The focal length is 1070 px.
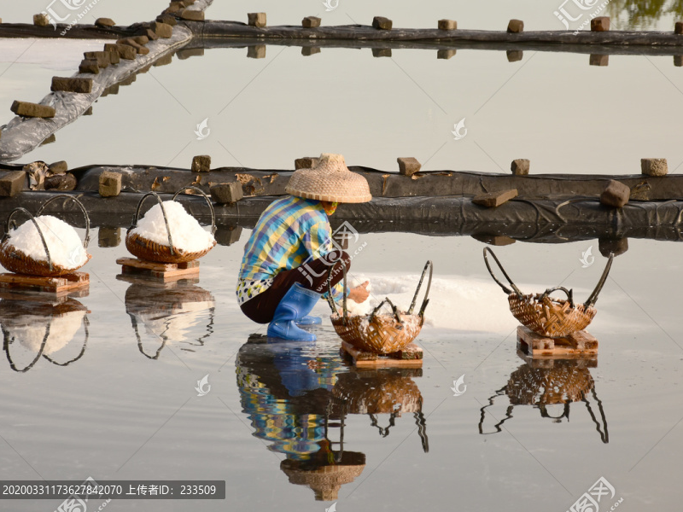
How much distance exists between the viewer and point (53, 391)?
5.59 metres

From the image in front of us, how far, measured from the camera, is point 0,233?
31.9 ft

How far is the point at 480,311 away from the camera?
704 cm

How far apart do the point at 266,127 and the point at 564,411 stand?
10316mm

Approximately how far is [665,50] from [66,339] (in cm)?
1838

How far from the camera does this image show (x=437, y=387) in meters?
5.72

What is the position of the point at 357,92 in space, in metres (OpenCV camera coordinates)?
(0.27, -2.79, 18.22)

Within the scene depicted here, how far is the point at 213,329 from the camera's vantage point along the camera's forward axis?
6778 mm

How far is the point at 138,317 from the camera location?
708cm

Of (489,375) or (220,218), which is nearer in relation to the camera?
(489,375)

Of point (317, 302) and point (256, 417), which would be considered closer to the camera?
point (256, 417)

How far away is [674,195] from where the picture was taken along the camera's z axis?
10.9 meters

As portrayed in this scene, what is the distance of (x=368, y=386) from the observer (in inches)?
224

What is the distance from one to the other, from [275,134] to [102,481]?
1047 cm

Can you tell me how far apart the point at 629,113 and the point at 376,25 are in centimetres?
838

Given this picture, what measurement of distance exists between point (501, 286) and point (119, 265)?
3.54m

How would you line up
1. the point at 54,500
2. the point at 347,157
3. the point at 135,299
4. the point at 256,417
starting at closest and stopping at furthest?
the point at 54,500
the point at 256,417
the point at 135,299
the point at 347,157

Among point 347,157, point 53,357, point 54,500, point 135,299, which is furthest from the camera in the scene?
point 347,157

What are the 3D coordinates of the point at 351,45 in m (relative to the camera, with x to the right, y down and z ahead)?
(0.22, -4.63, 23.50)

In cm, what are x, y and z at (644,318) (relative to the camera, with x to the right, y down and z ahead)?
(200, 42, 710)

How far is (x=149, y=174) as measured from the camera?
11170 mm

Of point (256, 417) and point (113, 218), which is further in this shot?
point (113, 218)

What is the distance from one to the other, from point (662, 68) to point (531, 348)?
15.3 metres
